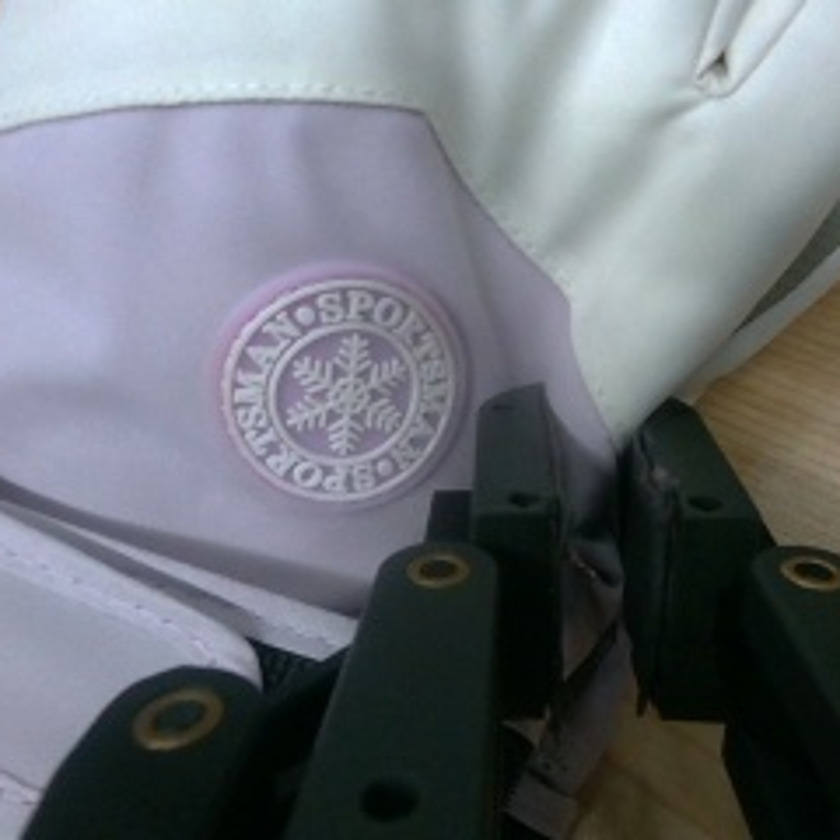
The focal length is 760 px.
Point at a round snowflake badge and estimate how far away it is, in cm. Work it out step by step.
Pixel: (341, 369)
Opposite edges: (225, 392), (456, 392)
Span in pixels = 456 - 225 = 231 px
True span ≈ 2.6 cm
Depth = focal length × true span / span in pixels = 760 × 2.6 / 231 = 8.6 cm
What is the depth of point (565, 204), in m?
0.091
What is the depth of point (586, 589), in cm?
9.5
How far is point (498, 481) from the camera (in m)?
0.078
